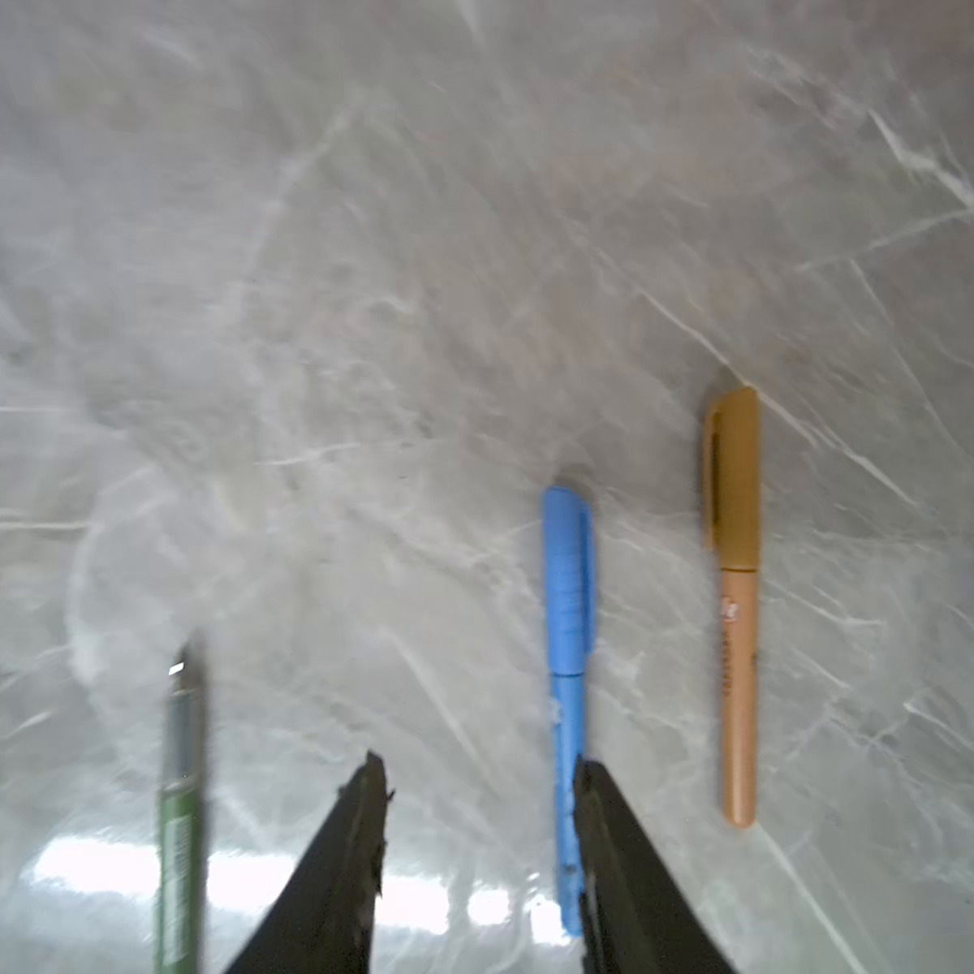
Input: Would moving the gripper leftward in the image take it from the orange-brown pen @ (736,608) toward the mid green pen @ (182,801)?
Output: Yes.
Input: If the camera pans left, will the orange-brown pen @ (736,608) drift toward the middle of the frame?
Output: No.
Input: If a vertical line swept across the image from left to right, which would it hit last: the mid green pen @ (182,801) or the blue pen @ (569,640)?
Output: The blue pen.
